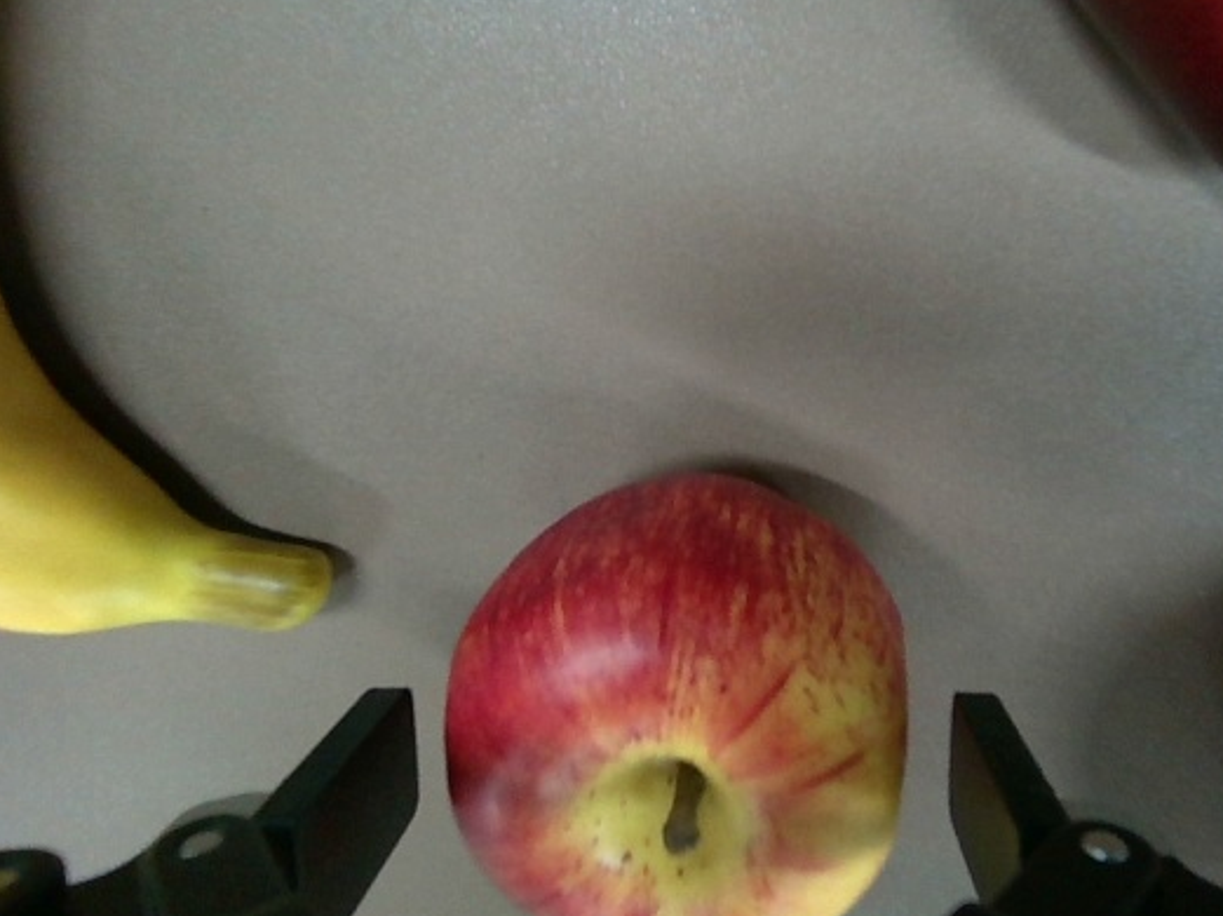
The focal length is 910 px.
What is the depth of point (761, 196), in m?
0.161
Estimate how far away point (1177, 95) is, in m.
0.125
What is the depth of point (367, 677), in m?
0.200
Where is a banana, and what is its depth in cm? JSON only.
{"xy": [88, 529], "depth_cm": 16.5}
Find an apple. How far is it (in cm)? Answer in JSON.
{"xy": [677, 743], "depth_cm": 12.1}
